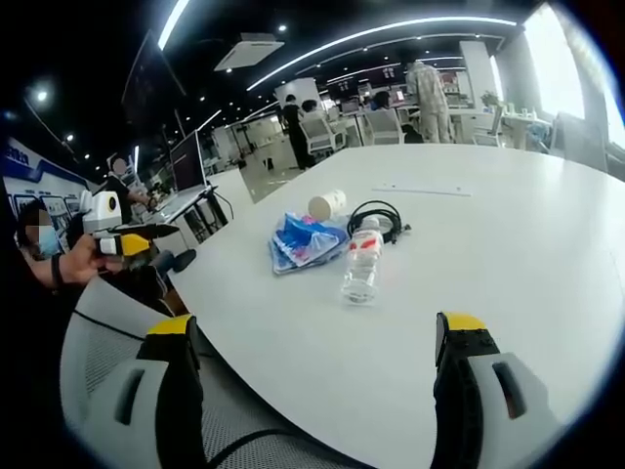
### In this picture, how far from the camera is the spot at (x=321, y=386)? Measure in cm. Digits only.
18.9

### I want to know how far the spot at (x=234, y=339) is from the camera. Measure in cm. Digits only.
27.8

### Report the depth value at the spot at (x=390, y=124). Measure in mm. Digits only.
2211

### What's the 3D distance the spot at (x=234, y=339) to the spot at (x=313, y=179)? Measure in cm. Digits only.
69.8

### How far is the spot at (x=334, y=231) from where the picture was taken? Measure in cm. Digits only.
44.0

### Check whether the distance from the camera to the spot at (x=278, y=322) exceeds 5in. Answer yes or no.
yes

